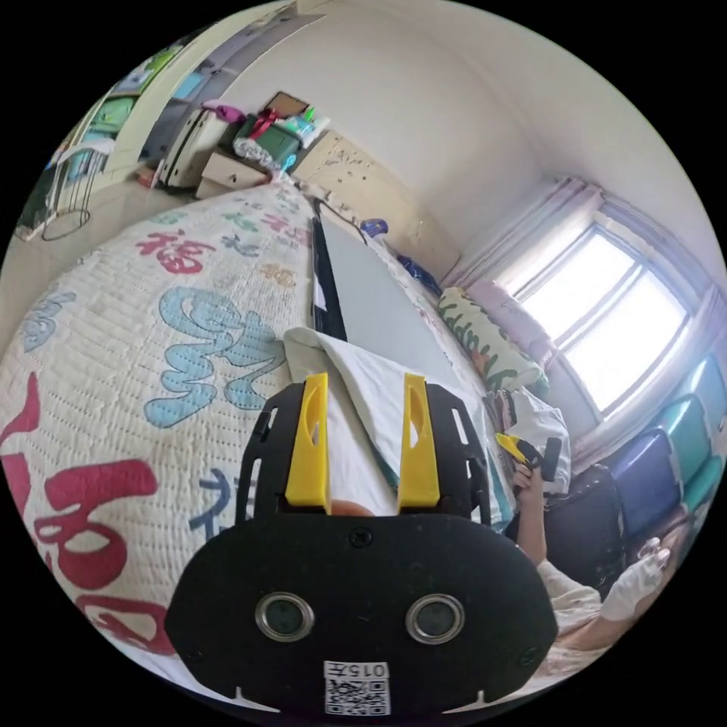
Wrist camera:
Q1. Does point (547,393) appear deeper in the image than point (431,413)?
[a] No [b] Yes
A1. [b]

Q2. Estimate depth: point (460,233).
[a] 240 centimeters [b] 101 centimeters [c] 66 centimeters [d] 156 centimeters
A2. [a]

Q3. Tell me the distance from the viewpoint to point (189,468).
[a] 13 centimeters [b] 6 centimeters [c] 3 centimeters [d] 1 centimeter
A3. [a]

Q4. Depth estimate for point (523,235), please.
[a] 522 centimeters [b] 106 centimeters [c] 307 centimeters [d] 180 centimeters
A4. [d]

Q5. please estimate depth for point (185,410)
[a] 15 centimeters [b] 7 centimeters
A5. [a]

